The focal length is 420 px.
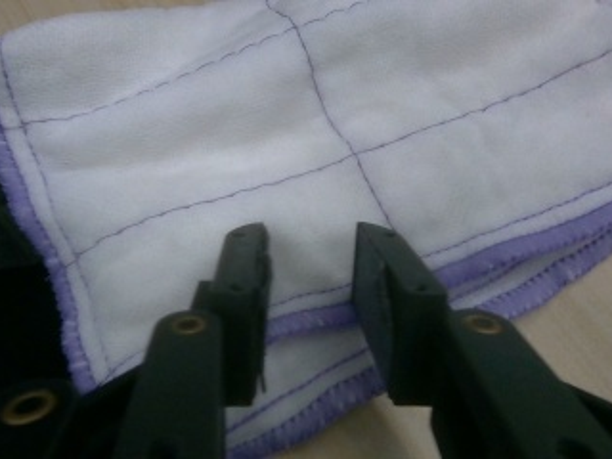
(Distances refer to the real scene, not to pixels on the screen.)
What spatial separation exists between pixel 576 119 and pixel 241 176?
12.3 cm

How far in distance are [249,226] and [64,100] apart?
0.09 m

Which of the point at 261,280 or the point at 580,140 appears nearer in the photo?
the point at 261,280

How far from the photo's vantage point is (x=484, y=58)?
16.3 centimetres

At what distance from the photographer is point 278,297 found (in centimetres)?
11.4

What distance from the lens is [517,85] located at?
164 millimetres

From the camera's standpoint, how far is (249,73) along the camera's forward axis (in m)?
0.14

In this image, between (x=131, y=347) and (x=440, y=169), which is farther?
(x=440, y=169)

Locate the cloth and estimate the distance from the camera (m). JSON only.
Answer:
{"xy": [266, 142], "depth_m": 0.141}

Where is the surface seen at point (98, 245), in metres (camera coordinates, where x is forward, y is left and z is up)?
(0.116, 0.060, -0.005)

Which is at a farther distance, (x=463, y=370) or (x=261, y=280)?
(x=261, y=280)

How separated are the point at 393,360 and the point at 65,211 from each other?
10.3 cm

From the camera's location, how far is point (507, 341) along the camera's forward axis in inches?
2.64

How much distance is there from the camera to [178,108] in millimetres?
135

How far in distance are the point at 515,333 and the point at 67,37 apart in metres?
0.16

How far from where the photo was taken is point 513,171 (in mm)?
144

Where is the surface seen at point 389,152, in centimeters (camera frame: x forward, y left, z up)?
(14.1, -2.7, 2.6)

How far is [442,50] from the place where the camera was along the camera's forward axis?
16.1 centimetres
